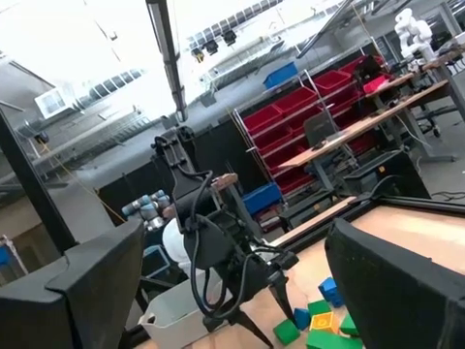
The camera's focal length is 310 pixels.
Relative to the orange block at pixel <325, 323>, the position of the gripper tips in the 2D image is higher.
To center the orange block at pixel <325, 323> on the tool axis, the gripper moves 15 cm right and 29 cm down.
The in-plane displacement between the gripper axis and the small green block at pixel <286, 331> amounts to 11 cm right and 34 cm down.
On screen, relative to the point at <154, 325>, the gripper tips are higher.
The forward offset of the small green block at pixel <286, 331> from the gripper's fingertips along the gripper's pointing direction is 27 cm.
